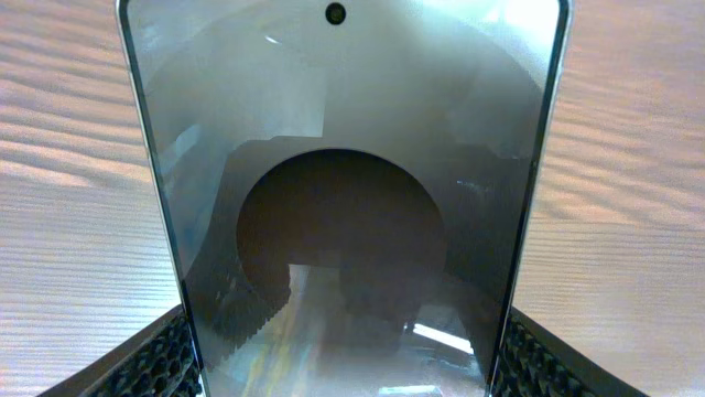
* **the surface at 516,109 depth value:** 6.7 centimeters
* **viewer distance to the surface at 106,191:** 20.6 centimeters
* **the surface at 458,183 distance to camera:** 7.2 centimeters
* **direct distance the surface at 106,191–the surface at 351,300:** 19.2 centimeters
